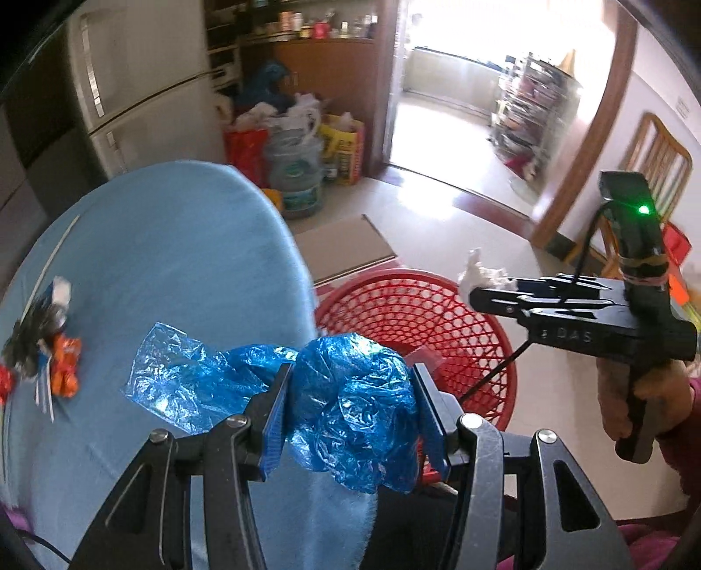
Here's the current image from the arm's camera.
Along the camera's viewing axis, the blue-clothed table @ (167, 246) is 27.3 cm out.
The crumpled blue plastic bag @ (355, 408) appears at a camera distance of 8.7 cm.
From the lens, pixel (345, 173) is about 127.7 cm away.
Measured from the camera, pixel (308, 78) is 102.4 cm away.
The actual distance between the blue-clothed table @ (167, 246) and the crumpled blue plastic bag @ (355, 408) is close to 31.2 cm.
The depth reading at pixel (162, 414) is 9.7 cm.
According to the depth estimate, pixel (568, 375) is 79.8 cm from the camera.
